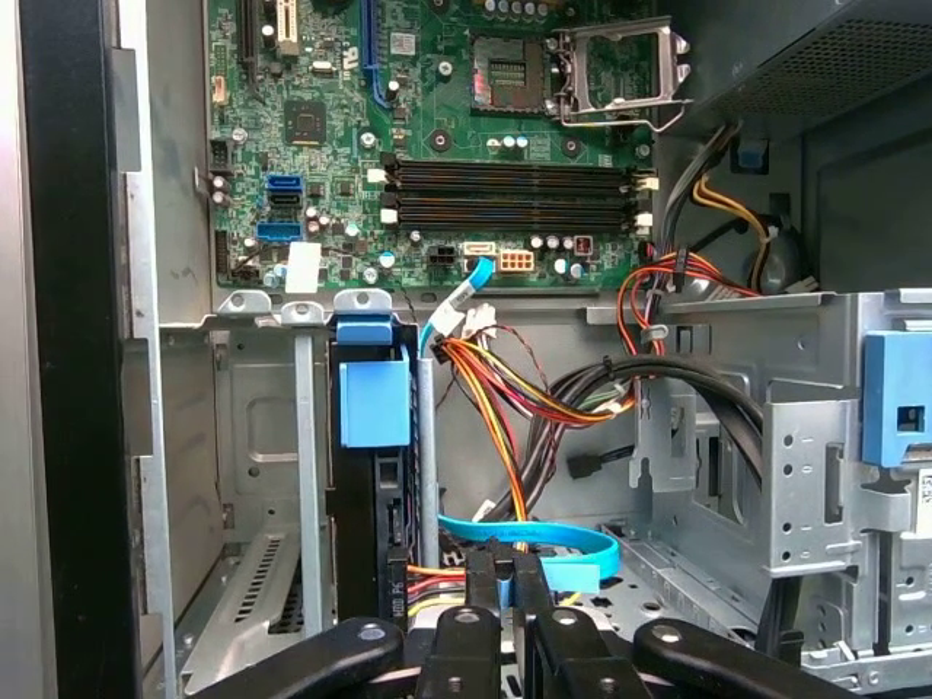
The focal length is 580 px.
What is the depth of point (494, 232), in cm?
32.1
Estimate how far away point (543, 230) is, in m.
0.32
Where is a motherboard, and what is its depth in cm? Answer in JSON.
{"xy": [386, 131], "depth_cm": 31.1}
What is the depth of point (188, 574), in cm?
23.7
